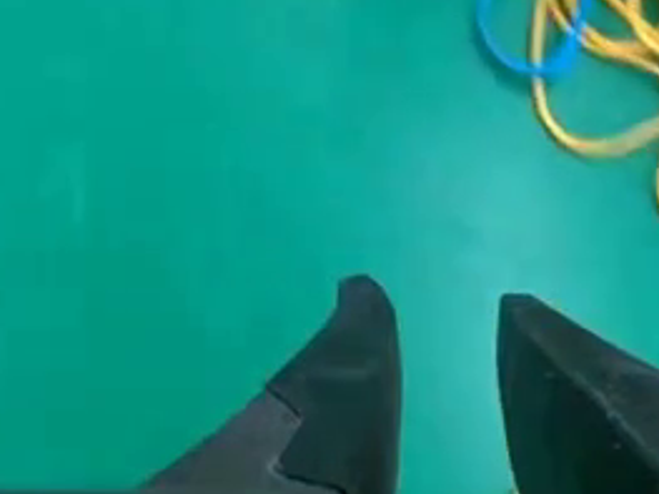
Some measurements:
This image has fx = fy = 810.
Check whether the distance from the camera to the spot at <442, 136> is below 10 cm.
nope
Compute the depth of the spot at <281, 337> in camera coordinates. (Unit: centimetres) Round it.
about 22 cm
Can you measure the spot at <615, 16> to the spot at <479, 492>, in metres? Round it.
about 0.15 m
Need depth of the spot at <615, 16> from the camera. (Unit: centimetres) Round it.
about 25 cm
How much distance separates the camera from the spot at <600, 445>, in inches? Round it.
about 3 in
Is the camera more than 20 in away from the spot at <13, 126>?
nope
